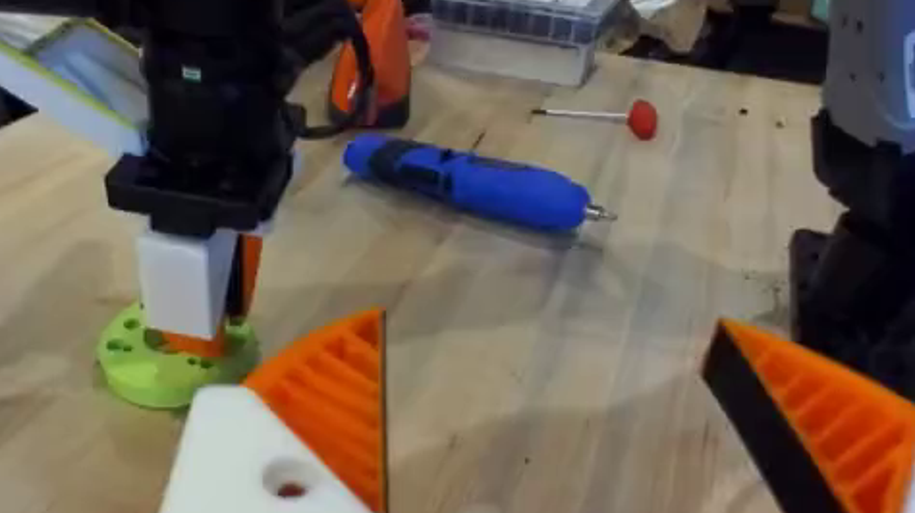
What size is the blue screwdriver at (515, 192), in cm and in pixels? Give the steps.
Actual span ≈ 22.5 cm
Opposite edges: (347, 151), (614, 217)
Span in pixels = sqrt((614 - 347)^2 + (217 - 151)^2) = 275 px
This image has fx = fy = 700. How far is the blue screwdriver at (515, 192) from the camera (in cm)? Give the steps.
Depth = focal length * actual span / span in pixels = 700 * 22.5 / 275 = 57.3 cm
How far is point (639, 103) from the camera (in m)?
0.71
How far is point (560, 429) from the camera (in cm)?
38.7
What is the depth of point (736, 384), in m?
0.18
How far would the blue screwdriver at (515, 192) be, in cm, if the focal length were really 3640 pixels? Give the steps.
Depth = focal length * actual span / span in pixels = 3640 * 22.5 / 275 = 297.8 cm
